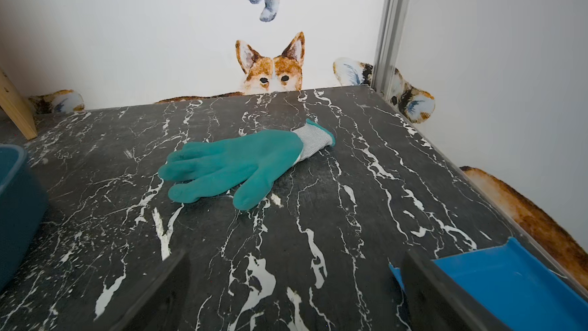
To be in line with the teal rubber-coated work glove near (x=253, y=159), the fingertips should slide 5.7 centimeters left.
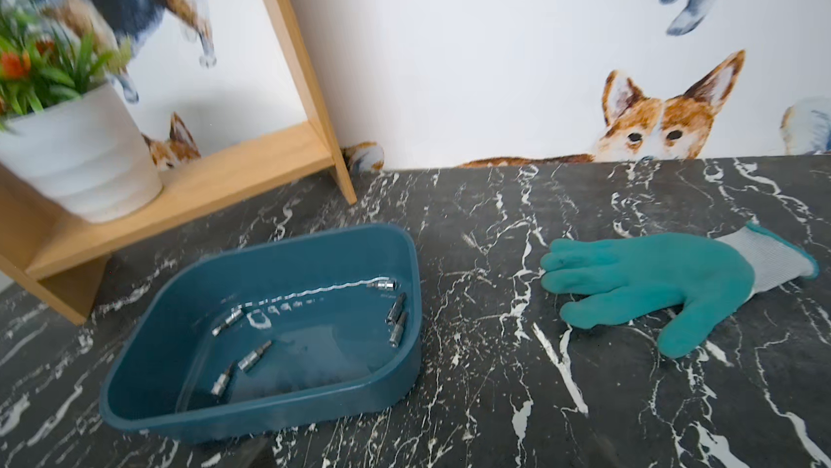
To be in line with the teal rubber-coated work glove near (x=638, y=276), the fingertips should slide 18.5 centimeters right.
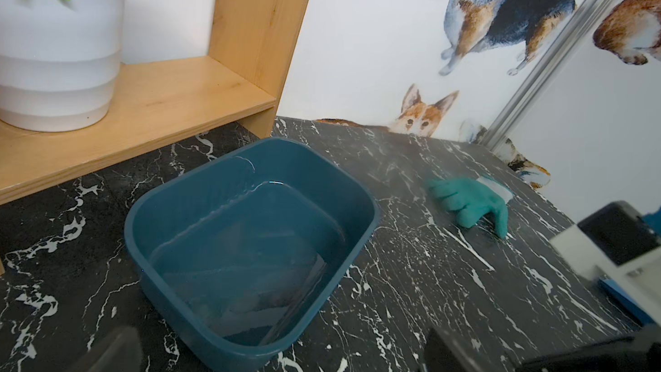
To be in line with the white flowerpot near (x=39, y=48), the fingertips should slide 16.9 centimeters left.
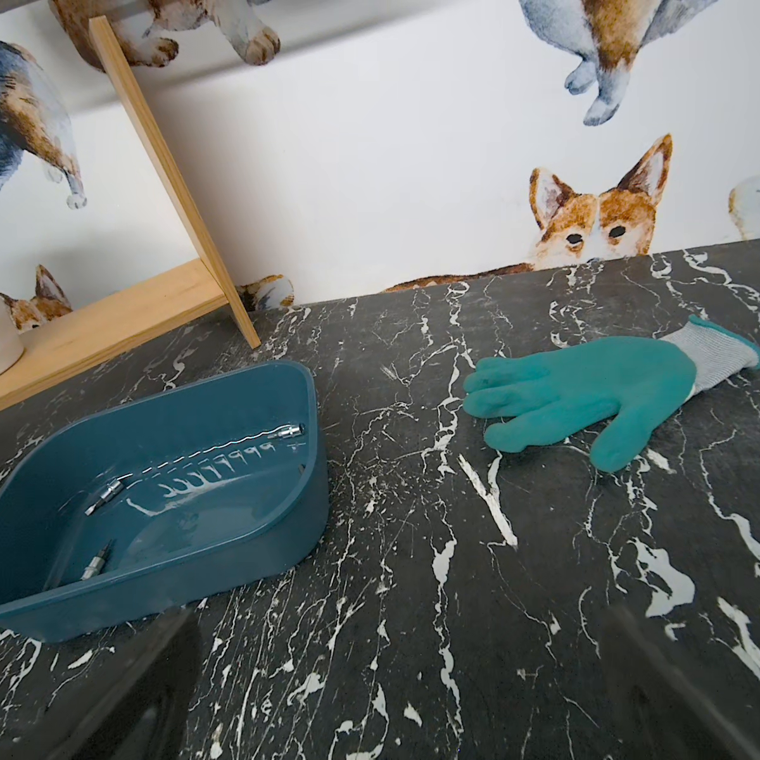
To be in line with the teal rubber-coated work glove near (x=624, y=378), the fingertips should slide 17.1 centimeters right.
